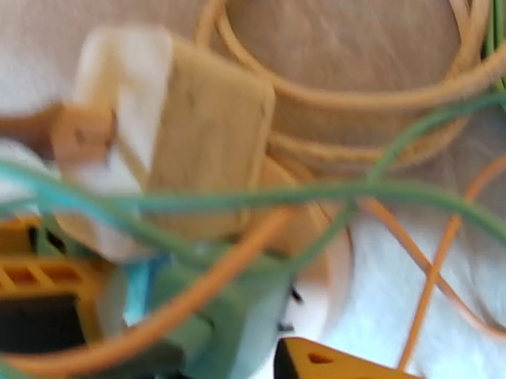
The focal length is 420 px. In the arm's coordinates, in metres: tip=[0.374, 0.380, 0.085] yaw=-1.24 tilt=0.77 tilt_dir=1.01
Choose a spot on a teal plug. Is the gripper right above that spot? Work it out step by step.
Teal plug: pixel (214, 376)
Going straight down, the gripper lands at: (222, 340)
Offset right in the image ≈ -0.005 m
Offset up in the image ≈ -0.013 m
Image right, in the arm's axes = (cos(yaw), sin(yaw)) = (cos(-1.24), sin(-1.24)) = (0.325, -0.946)
Image up, in the arm's axes = (-sin(yaw), cos(yaw)) = (0.946, 0.325)
Move = offset right × image right + offset up × image up = -0.005 × (0.325, -0.946) + (-0.013) × (0.946, 0.325) = (-0.014, 0.001) m
Target = tip + move = (0.374, 0.380) + (-0.014, 0.001) = (0.360, 0.381) m
Length of the move = √((-0.014)² + 0.001²) = 0.014 m
Lined up (within 0.02 m)? 0.014 < 0.02, so yes
